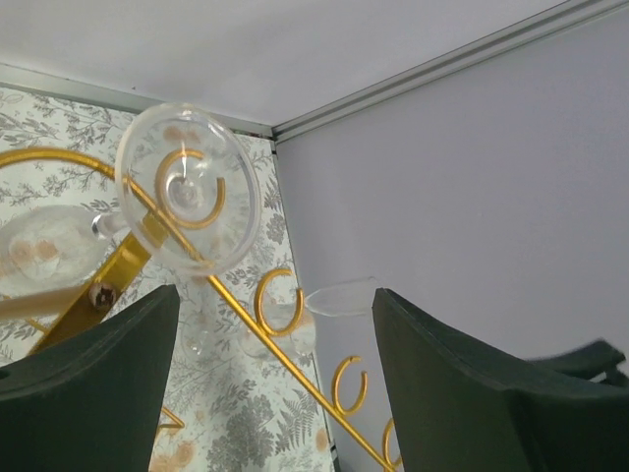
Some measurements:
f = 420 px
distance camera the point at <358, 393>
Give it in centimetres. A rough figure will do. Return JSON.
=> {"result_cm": 85}
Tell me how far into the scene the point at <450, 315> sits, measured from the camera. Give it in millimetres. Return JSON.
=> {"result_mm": 754}
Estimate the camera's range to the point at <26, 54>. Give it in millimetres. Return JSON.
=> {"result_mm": 434}
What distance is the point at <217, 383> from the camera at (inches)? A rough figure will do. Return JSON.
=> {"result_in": 24}
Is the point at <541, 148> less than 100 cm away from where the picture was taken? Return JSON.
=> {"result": true}
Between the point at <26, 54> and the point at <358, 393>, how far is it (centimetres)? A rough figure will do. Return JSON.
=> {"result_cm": 77}
